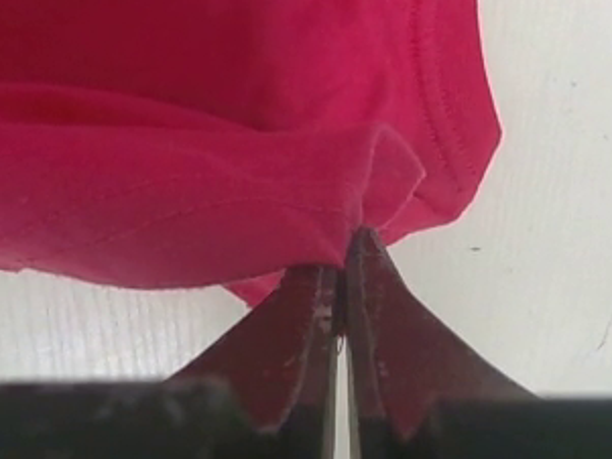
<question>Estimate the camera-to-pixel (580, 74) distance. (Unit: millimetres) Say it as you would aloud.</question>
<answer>three hundred twenty-four millimetres</answer>
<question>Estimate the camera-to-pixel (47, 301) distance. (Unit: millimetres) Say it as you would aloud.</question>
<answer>three hundred nine millimetres</answer>
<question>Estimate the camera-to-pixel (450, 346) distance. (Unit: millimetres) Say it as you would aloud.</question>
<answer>ninety-one millimetres</answer>
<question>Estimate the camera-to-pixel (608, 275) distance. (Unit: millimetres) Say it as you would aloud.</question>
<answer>three hundred eighty-seven millimetres</answer>
